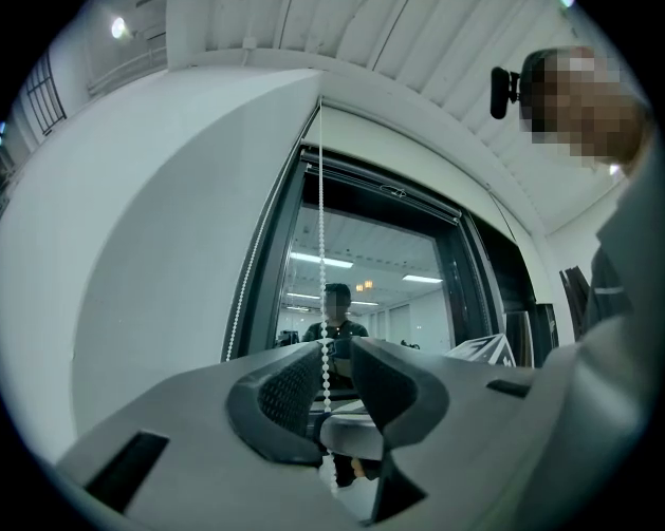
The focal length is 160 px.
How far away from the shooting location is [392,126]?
831 mm

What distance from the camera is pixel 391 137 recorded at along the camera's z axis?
765 mm

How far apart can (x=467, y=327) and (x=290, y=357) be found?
82.7 centimetres

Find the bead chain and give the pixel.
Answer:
(321, 261)

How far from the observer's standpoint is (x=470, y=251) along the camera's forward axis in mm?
623

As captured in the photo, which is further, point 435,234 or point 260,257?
point 435,234

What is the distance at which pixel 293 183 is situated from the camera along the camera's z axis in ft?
1.507

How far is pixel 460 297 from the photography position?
0.632m

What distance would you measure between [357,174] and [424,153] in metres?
0.694

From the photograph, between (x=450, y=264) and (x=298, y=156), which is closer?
(x=298, y=156)

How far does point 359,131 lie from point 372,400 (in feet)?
3.196

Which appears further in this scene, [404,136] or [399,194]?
[404,136]

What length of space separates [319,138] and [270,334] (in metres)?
0.659

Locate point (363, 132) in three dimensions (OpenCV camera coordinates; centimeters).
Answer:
(15.8, -68.4, 66.7)

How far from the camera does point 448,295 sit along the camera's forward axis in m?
0.692

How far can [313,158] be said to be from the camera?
518mm

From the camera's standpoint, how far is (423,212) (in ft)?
2.156

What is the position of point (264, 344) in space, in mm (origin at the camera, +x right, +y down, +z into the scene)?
(-128, 151, 271)
